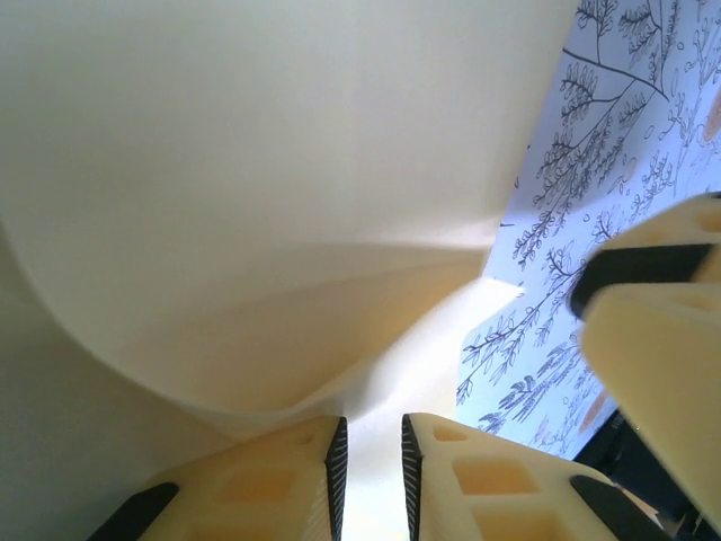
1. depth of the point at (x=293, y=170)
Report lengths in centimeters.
Estimated at 6.1 cm.
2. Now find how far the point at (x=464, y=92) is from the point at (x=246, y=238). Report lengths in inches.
That's roughly 1.8 in.
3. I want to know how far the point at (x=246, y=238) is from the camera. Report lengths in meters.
The depth is 0.060 m.
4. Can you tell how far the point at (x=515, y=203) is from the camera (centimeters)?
The camera is 10.7 cm from the point at (x=515, y=203).
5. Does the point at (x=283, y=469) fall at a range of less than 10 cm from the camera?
yes
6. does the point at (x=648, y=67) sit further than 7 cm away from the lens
yes
